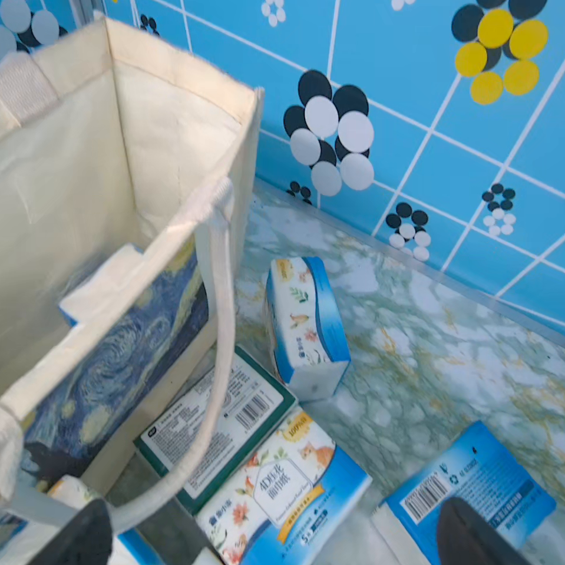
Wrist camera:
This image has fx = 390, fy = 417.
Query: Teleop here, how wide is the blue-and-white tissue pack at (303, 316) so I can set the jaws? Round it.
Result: 8 cm, roughly.
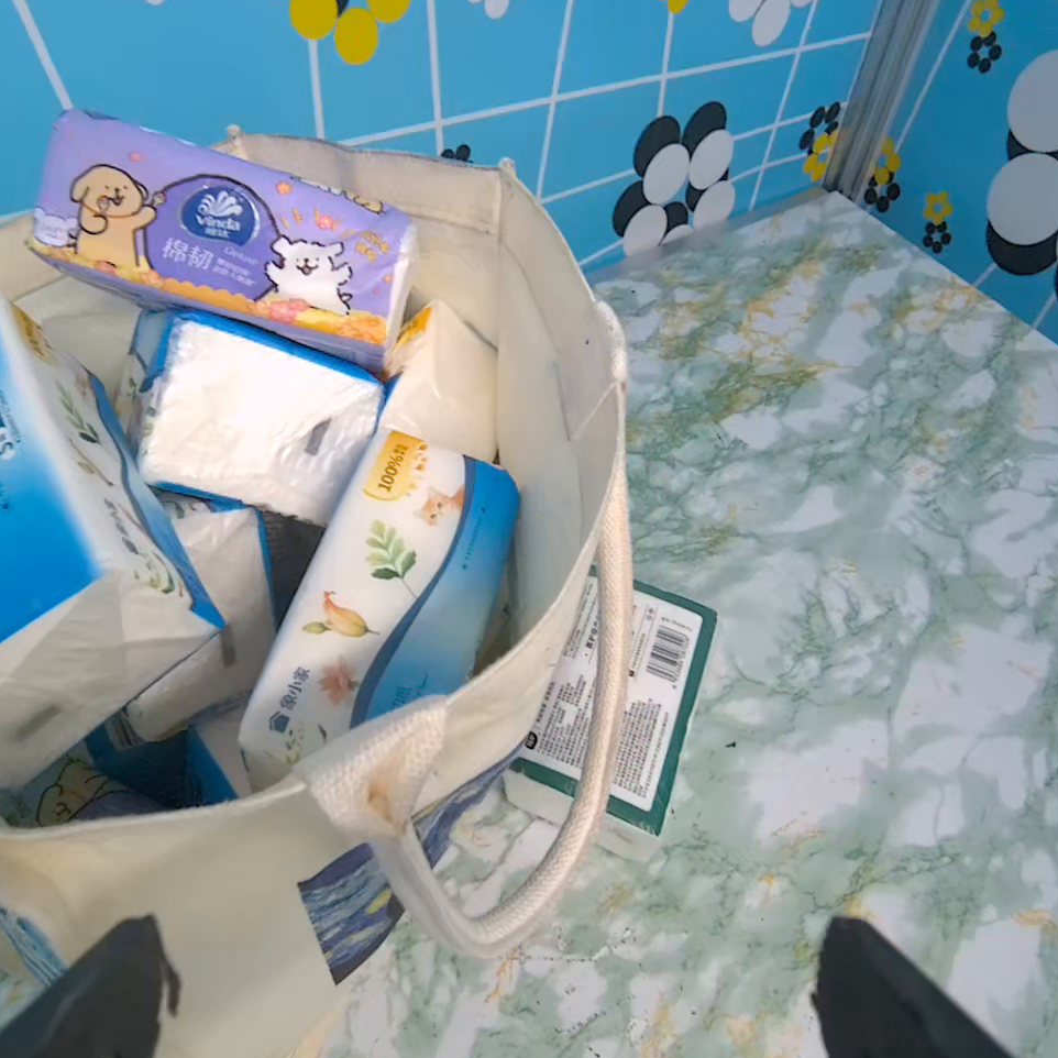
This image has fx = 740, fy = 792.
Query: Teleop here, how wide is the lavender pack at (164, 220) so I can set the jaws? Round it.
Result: 6 cm, roughly.
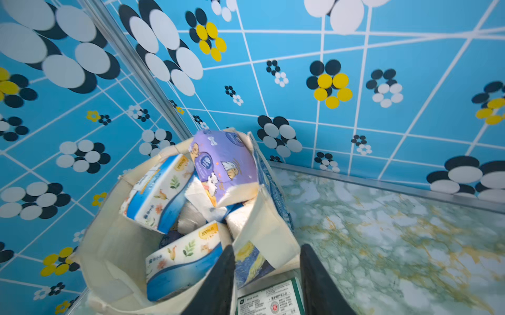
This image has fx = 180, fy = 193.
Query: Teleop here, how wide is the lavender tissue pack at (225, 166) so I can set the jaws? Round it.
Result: 10 cm, roughly.
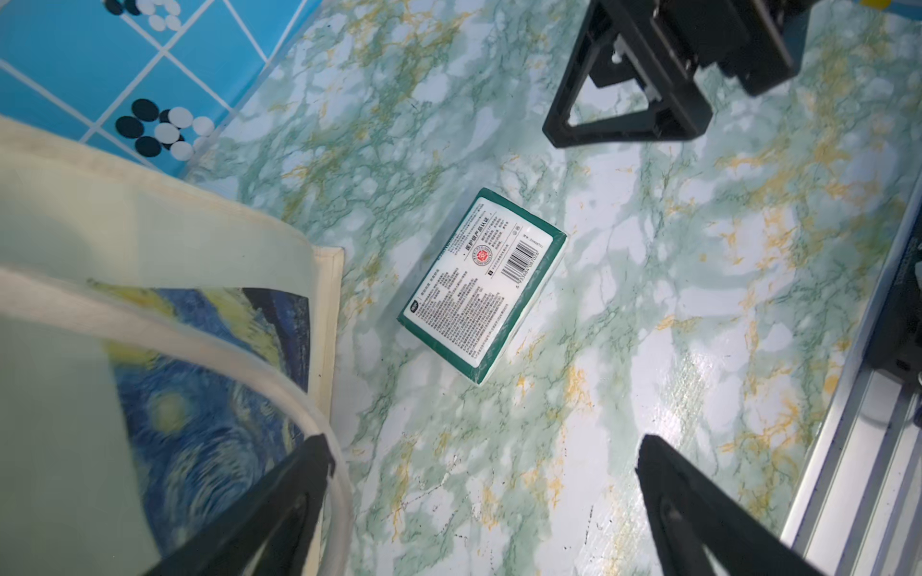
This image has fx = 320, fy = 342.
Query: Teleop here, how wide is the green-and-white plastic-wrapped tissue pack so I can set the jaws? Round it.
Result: 9 cm, roughly.
